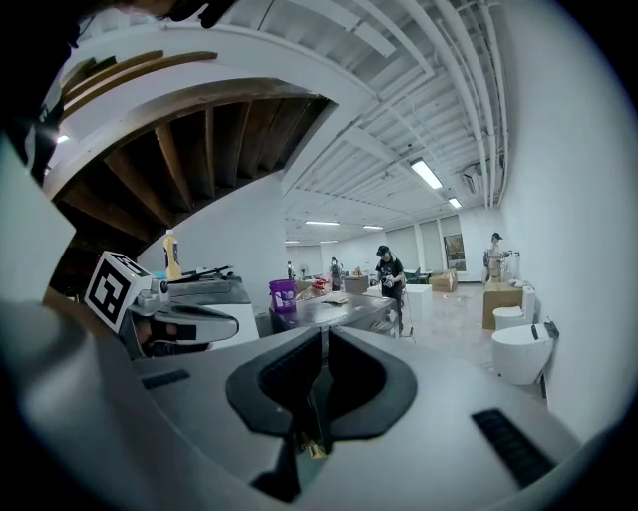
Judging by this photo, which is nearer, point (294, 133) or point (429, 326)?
point (294, 133)

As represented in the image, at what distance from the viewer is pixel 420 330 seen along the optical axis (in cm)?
222.8

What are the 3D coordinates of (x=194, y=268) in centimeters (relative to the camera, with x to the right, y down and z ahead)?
(-137.2, 14.6, 133.9)

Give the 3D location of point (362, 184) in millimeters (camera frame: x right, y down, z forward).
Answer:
(765, -1375, 2715)

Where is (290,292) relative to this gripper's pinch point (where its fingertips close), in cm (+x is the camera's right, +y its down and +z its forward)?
(-17.9, 16.4, 74.5)

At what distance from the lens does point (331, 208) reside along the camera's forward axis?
3.875 meters

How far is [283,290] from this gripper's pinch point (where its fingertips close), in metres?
0.775

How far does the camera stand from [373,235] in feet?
17.305

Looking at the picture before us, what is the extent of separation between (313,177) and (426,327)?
3356mm

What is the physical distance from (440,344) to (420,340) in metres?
0.320

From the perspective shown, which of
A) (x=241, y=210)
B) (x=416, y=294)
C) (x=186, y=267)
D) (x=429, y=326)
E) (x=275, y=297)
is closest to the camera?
(x=275, y=297)

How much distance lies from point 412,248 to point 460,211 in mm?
1943

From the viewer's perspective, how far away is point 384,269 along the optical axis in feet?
7.674

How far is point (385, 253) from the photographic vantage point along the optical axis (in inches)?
91.61

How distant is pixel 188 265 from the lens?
51.22 inches

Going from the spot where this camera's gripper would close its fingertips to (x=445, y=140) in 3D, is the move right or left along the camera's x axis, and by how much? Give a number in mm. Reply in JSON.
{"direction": "right", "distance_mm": 1742}

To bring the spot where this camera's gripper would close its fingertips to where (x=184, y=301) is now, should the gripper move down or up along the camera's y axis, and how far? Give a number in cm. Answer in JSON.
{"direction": "down", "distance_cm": 9.5}

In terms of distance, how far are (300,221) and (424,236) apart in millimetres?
4105

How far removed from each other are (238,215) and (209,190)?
460 millimetres

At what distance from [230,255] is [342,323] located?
5.031ft

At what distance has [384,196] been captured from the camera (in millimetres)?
3433

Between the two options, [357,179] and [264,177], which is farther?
[357,179]

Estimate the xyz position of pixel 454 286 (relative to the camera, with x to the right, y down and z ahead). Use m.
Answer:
(3.987, 0.958, 3.699)

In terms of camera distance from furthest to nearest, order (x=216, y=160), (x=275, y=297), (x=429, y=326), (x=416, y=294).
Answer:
(x=416, y=294), (x=429, y=326), (x=216, y=160), (x=275, y=297)

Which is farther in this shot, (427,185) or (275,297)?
(427,185)

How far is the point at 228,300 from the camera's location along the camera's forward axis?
49.0 cm

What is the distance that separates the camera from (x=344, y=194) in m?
3.150
